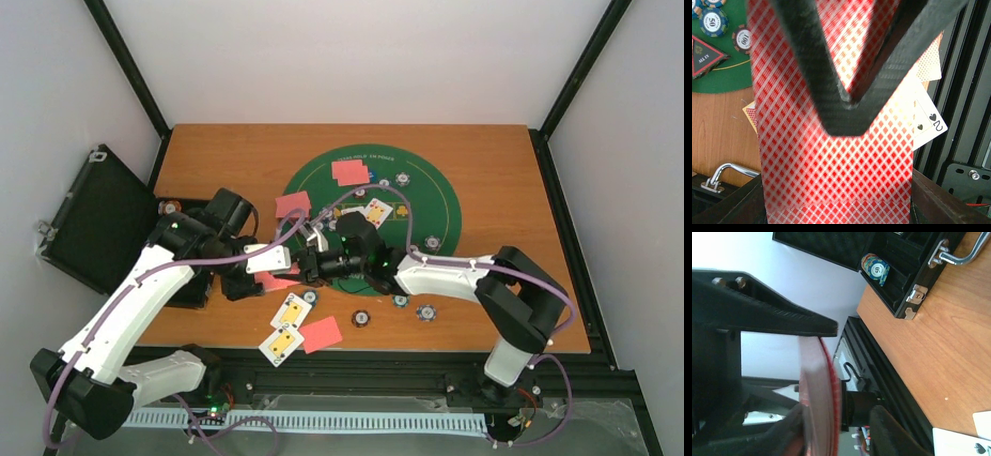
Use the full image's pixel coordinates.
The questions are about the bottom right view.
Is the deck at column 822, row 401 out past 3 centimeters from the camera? Yes
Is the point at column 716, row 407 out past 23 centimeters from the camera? No
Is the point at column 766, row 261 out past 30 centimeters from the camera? Yes
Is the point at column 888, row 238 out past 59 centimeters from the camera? No
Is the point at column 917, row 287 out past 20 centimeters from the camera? Yes
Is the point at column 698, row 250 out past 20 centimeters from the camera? Yes
